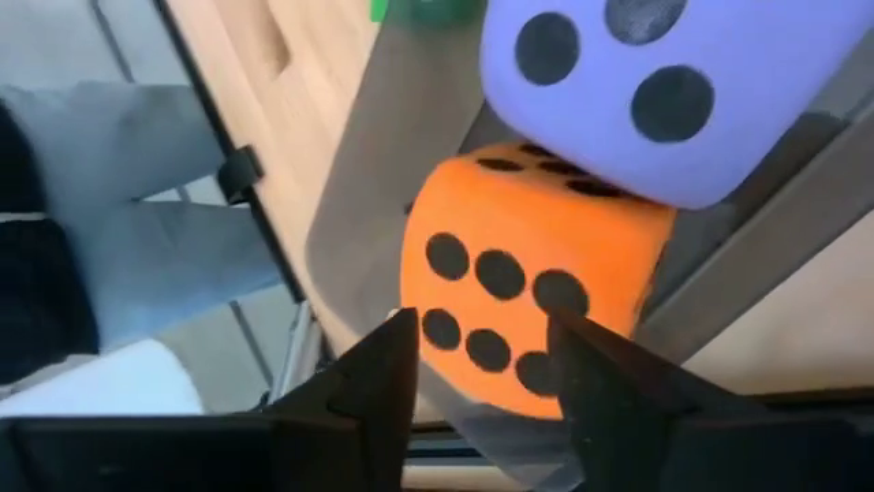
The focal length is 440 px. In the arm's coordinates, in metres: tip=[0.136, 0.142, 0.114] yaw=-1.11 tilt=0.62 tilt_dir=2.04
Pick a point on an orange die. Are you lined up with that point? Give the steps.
Orange die: at (533, 279)
Spot straight below the gripper: (531, 282)
Gap right in the image ≈ 0.001 m
Gap up in the image ≈ 0.002 m
Image right, in the arm's axes = (cos(yaw), sin(yaw)) = (cos(-1.11), sin(-1.11)) = (0.445, -0.896)
Image up, in the arm's axes = (-sin(yaw), cos(yaw)) = (0.896, 0.445)
Move = gap right × image right + gap up × image up = 0.001 × (0.445, -0.896) + 0.002 × (0.896, 0.445) = (0.002, 0.000) m
Goal = tip + move = (0.136, 0.142) + (0.002, 0.000) = (0.138, 0.142) m
Distance to move = √(0.002² + 0.000²) = 0.002 m
Lined up (within 0.02 m)? 0.002 < 0.02, so yes
